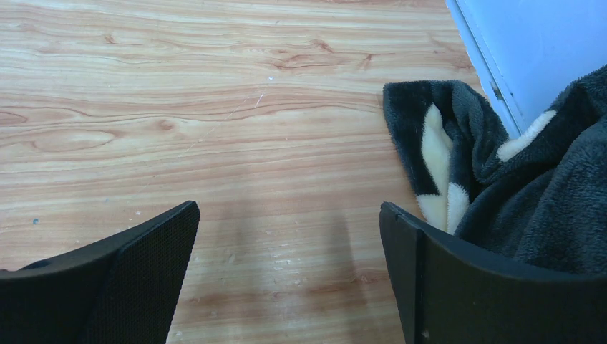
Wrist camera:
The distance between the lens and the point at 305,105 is 22.7 cm.
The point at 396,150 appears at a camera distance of 22.5 cm.
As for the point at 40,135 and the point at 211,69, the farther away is the point at 211,69.
